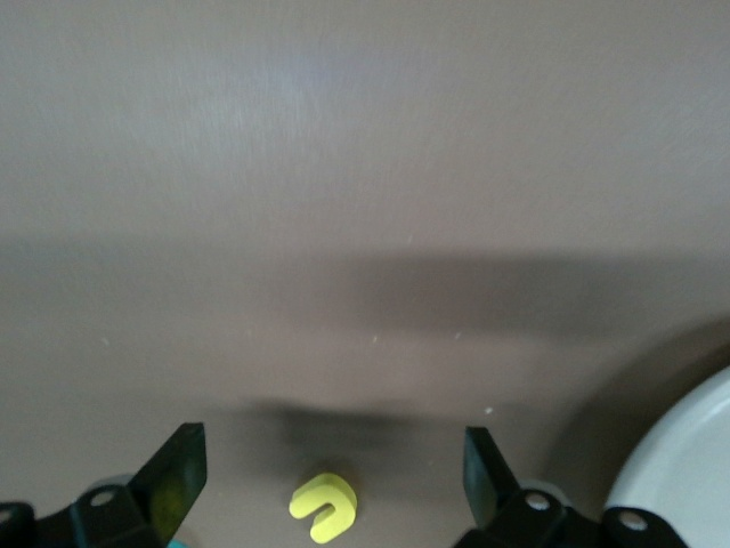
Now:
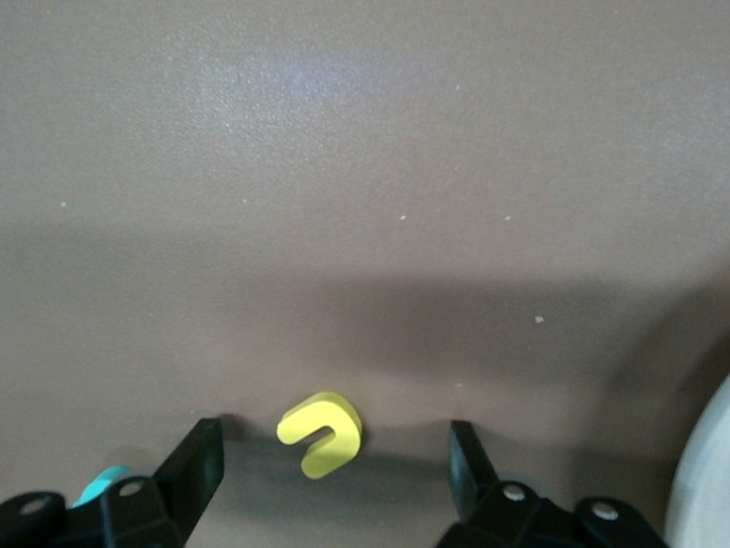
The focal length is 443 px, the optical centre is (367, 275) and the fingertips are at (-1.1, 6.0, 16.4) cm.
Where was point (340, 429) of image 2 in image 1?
[339, 506]
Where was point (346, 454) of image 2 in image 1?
[345, 523]
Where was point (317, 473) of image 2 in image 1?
[323, 539]
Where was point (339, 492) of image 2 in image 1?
out of view
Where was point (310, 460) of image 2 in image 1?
[317, 529]
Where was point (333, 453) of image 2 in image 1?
[335, 523]
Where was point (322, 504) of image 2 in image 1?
out of view
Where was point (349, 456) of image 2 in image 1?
[348, 524]
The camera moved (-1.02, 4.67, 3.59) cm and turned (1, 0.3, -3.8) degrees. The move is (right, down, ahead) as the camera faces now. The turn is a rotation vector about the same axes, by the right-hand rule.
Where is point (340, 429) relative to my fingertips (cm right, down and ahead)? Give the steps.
Same point in image 1: (339, 506)
Lens distortion: small
Without the rotation = (339, 506) rotated by (-1, -0.3, 3.8) degrees = (321, 514)
Parallax in y = 514 − 429 = 85 px
Pixels from centre = 514 − 275 = 239 px
Depth = (focal length × move down − pixels from centre × move ahead) / parallax = (443 × 4.67 − 239 × 3.59) / 85 = (2068.81 − 858.01) / 85 = 1210.8 / 85 = 14.2 cm
Right of the camera = (x − centre x) × depth / focal length = (340 − 367) × 14.2 / 443 = -0.9 cm
Down from the camera = (y − centre y) × depth / focal length = (429 − 275) × 14.2 / 443 = 4.9 cm
Offset = (right, down, depth) − fingertips = (-0.9, 4.9, 14.2) − (-1.1, 6.0, 16.4) = (0.2, -1.1, -2.2) cm
Between the fingers? maybe
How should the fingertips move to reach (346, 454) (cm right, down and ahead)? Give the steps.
Same point in image 1: (345, 523)
Lens distortion: small
Without the rotation = (345, 523) rotated by (-1, -0.3, 3.8) degrees = (326, 531)
Parallax in y = 531 − 454 = 77 px
Pixels from centre = 531 − 275 = 256 px
Depth = (focal length × move down − pixels from centre × move ahead) / parallax = (443 × 4.67 − 256 × 3.59) / 77 = (2068.81 − 919.04) / 77 = 1149.77 / 77 = 14.9 cm
Right of the camera = (x − centre x) × depth / focal length = (346 − 367) × 14.9 / 443 = -0.7 cm
Down from the camera = (y − centre y) × depth / focal length = (454 − 275) × 14.9 / 443 = 6.0 cm
Offset = (right, down, depth) − fingertips = (-0.7, 6.0, 14.9) − (-1.1, 6.0, 16.4) = (0.4, 0.0, -1.5) cm
Between the fingers? yes
